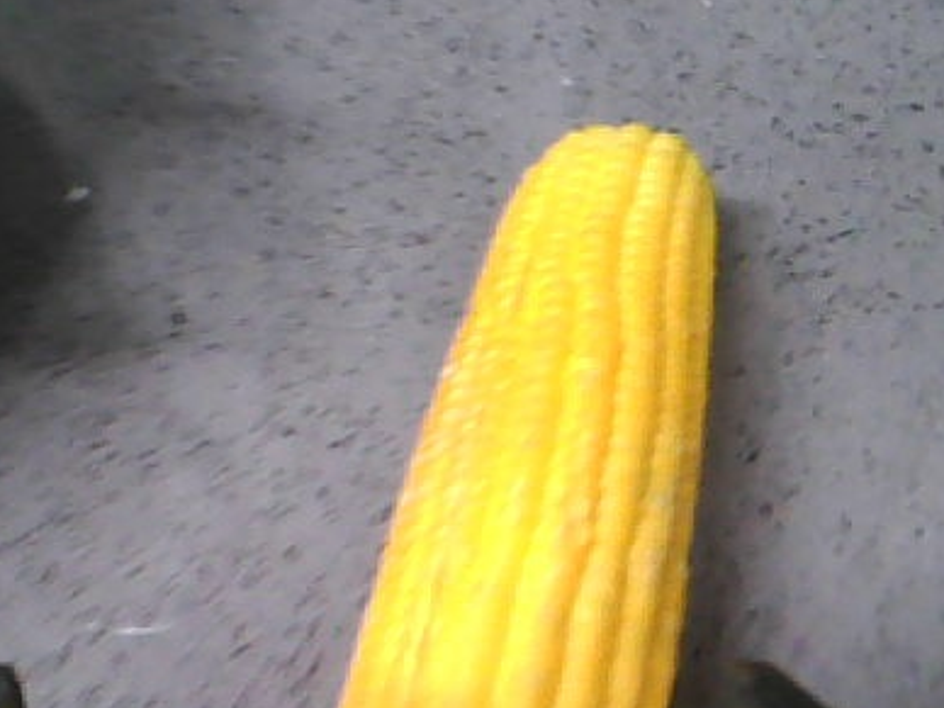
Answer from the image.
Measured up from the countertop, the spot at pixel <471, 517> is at 45 mm.
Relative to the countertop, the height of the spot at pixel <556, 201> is 40 mm.
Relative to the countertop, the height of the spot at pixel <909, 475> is 0 mm.
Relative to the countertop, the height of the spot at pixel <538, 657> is 46 mm.
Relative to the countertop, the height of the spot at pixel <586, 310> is 45 mm.
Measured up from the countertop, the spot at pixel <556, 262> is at 42 mm.
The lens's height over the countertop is 219 mm.
